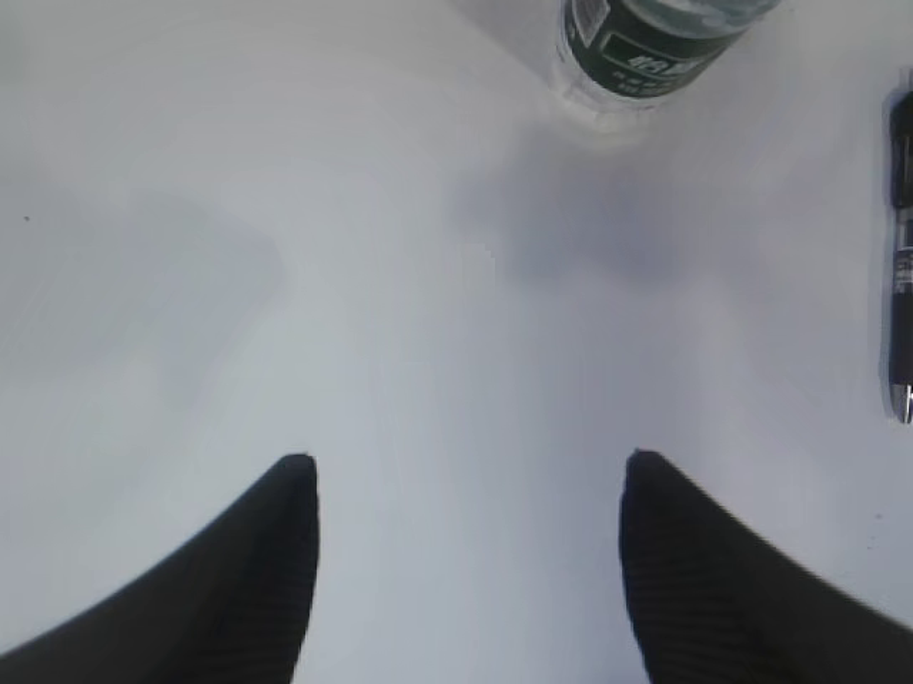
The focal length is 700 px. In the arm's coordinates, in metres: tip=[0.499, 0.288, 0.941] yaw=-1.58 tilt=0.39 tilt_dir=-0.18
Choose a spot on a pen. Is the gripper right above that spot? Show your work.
Pen: pixel (902, 117)
Where the gripper would land: (436, 407)
Offset right in the picture ~ 0.184 m
Offset up in the picture ~ 0.118 m
Picture right, in the arm's axes = (cos(yaw), sin(yaw)) = (cos(-1.58), sin(-1.58)) = (-0.009, -1.000)
Picture up, in the arm's axes = (-sin(yaw), cos(yaw)) = (1.000, -0.009)
Move = offset right * picture right + offset up * picture up = 0.184 * (-0.009, -1.000) + 0.118 * (1.000, -0.009) = (0.116, -0.185) m
Goal = tip + move = (0.499, 0.288) + (0.116, -0.185) = (0.615, 0.103) m
Length of the move = sqrt(0.116**2 + (-0.185)**2) = 0.218 m
Lined up (within 0.02 m)? 0.218 >= 0.02, so no
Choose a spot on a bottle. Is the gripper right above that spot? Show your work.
Bottle: pixel (629, 53)
Where the gripper would land: (436, 407)
Offset right in the picture ~ 0.057 m
Offset up in the picture ~ 0.118 m
Picture right, in the arm's axes = (cos(yaw), sin(yaw)) = (cos(-1.58), sin(-1.58)) = (-0.009, -1.000)
Picture up, in the arm's axes = (-sin(yaw), cos(yaw)) = (1.000, -0.009)
Move = offset right * picture right + offset up * picture up = 0.057 * (-0.009, -1.000) + 0.118 * (1.000, -0.009) = (0.117, -0.058) m
Goal = tip + move = (0.499, 0.288) + (0.117, -0.058) = (0.616, 0.230) m
Length of the move = sqrt(0.117**2 + (-0.058)**2) = 0.131 m
Lined up (within 0.02 m)? 0.131 >= 0.02, so no
